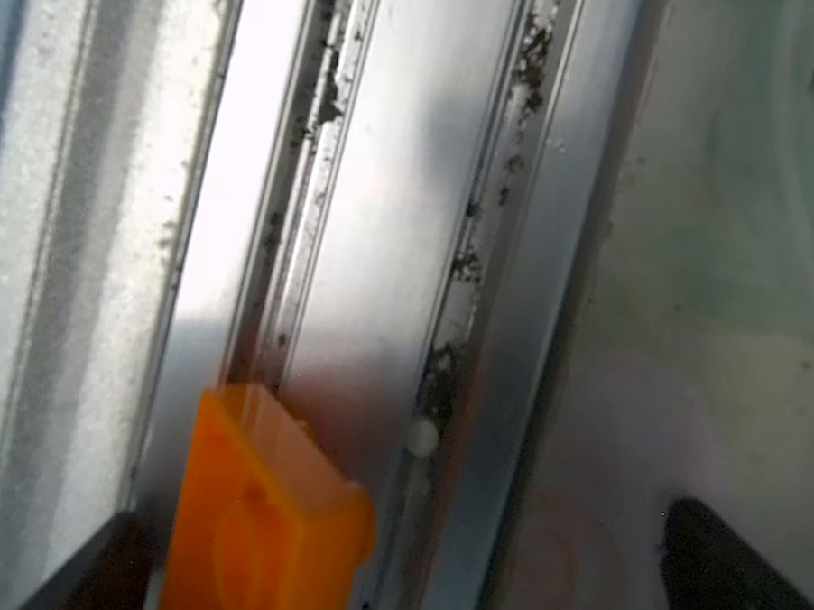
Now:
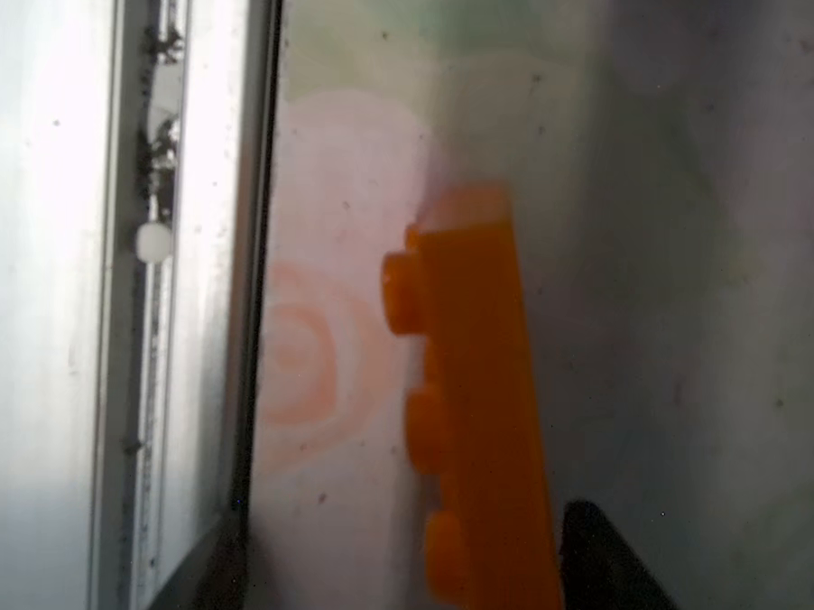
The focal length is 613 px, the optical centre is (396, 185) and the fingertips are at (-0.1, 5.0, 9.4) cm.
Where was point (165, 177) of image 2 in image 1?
[442, 378]
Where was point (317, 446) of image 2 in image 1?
out of view
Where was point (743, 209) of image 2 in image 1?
out of view
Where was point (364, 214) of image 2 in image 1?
[625, 460]
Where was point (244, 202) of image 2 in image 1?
[519, 426]
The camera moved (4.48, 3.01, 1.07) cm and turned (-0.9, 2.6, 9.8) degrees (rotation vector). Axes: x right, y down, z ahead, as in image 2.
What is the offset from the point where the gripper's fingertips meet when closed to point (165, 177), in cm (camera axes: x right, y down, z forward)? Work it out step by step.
Same point in image 1: (442, 378)
Lens distortion: small
With the camera's turn undone = (442, 378) rotated by (0.9, -2.6, -9.8) degrees = (445, 359)
Disparity in x = 445 - 165 = 280 px
Pixels from centre = 445 - 396 = 49 px
Depth = (focal length * move right - pixels from centre * move ahead) / disparity = (613 * 4.48 - 49 * 1.07) / 280 = (2746.24 - 52.43) / 280 = 2693.81 / 280 = 9.6 cm
Right of the camera = (x - centre x) * depth / focal length = (165 - 396) * 9.6 / 613 = -3.6 cm
Down from the camera = (y - centre y) * depth / focal length = (177 - 185) * 9.6 / 613 = -0.1 cm
From the fingertips = (right, down, depth) - fingertips = (-3.6, -0.1, 9.6) - (-0.1, 5.0, 9.4) = (-3.5, -5.1, 0.2) cm
Would closing now pinch that exact spot? no
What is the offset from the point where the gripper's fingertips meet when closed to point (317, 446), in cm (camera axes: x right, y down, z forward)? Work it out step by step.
Same point in image 1: out of view, so can't triangulate
Depth: about 9.6 cm
Right of the camera: about -1.2 cm
Down from the camera: about 3.8 cm
From the fingertips = (right, down, depth) - fingertips = (-1.2, 3.8, 9.6) - (-0.1, 5.0, 9.4) = (-1.1, -1.2, 0.2) cm
Would closing now pinch that exact spot? maybe
